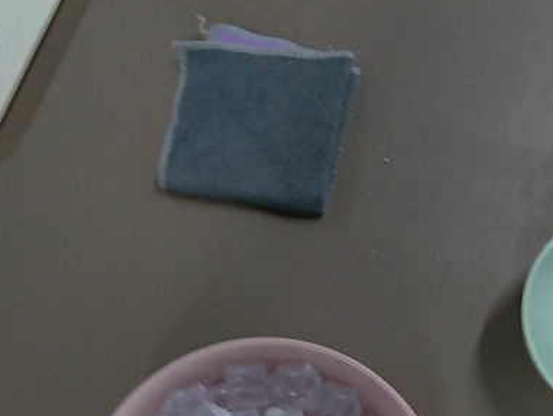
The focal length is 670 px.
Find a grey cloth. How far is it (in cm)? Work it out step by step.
Pixel: (258, 119)
Edge pixels: (175, 111), (341, 135)
Size in the image = √((341 - 175)² + (135 - 111)²) = 168 px
True size ≈ 12.3 cm
Depth = focal length · true size / size in the image = 670 · 12.3 / 168 = 49.1 cm
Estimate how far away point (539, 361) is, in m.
0.401
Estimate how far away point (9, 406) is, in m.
0.458
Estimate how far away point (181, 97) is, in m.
0.488
